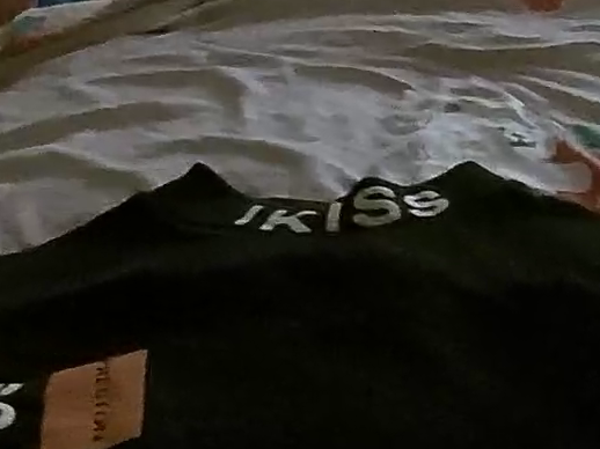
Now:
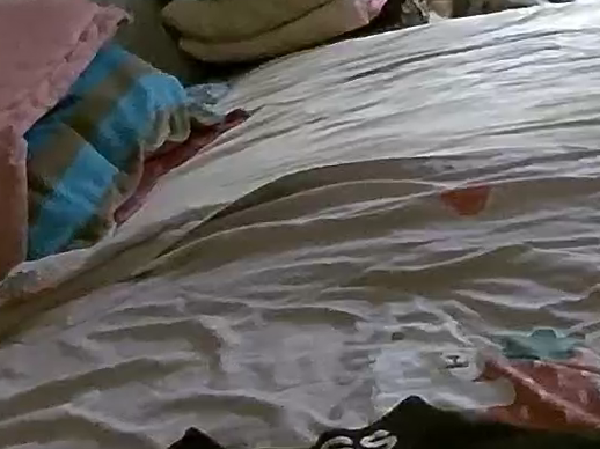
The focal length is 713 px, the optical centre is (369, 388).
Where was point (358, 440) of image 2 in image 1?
[401, 196]
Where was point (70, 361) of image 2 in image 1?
[64, 104]
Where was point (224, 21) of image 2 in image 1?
out of view
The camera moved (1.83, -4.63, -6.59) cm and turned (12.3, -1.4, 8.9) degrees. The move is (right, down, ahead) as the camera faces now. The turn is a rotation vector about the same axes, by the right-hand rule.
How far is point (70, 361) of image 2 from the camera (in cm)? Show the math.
Match in image 1: (64, 104)
Lens distortion: too large to triangulate
Depth by eye ~ 56.1 cm
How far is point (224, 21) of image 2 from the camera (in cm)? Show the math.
Match in image 1: out of view, so can't triangulate
Depth by eye ~ 161.0 cm
